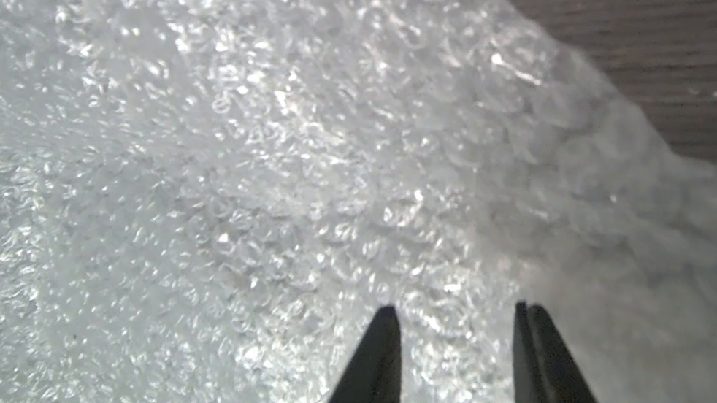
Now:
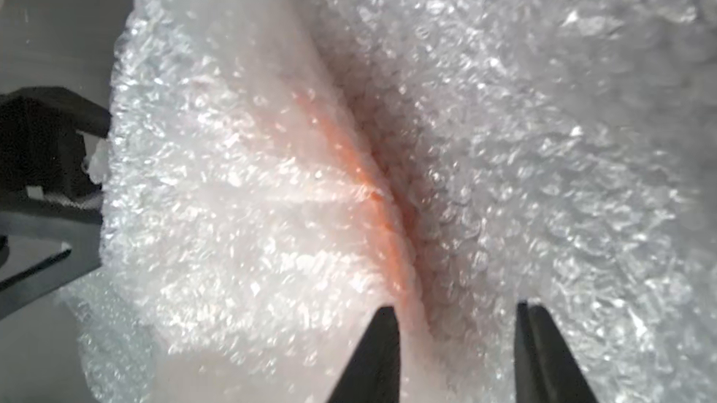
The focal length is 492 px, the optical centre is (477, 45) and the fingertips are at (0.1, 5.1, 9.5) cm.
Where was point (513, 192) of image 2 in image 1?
[362, 272]
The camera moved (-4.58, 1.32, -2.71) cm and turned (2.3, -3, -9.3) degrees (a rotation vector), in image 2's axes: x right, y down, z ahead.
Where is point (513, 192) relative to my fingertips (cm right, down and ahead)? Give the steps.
Same point in image 1: (362, 272)
Lens distortion: small
Corrected for the turn = (362, 272) rotated by (-2.3, 3, 9.3) degrees = (350, 273)
Shift in x = 350 − 513 = -163 px
Pixels from centre = 350 − 477 = -127 px
Depth = (focal length × move right − pixels from centre × move ahead) ÷ shift = (492 × (-4.58) − (-127) × (-2.71)) ÷ (-163) = (-2253.36 − 344.17) ÷ (-163) = -2597.53 ÷ (-163) = 15.9 cm
Right of the camera ≈ 1.2 cm
Down from the camera ≈ 4.4 cm
Offset = (right, down, depth) − fingertips = (1.2, 4.4, 15.9) − (0.1, 5.1, 9.5) = (1.1, -0.7, 6.4) cm
Between the fingers? no
